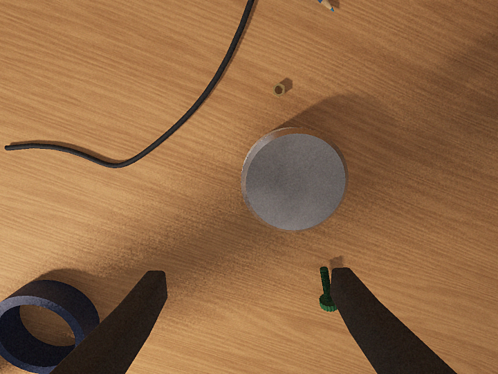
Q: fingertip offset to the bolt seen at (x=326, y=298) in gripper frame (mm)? To get to the bolt seen at (x=326, y=298): 78 mm to the right, 92 mm down and 109 mm forward.
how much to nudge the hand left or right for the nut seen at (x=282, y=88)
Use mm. That's 29 mm to the right.
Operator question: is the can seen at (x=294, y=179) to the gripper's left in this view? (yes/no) no
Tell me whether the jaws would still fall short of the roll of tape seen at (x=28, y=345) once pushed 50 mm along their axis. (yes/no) yes
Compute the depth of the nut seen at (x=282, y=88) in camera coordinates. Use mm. Estimated at 198 mm.
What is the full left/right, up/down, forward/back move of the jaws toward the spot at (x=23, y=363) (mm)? Go 230 mm to the left, 163 mm down and 104 mm forward.
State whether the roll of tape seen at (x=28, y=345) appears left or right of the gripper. The roll of tape seen at (x=28, y=345)? left.
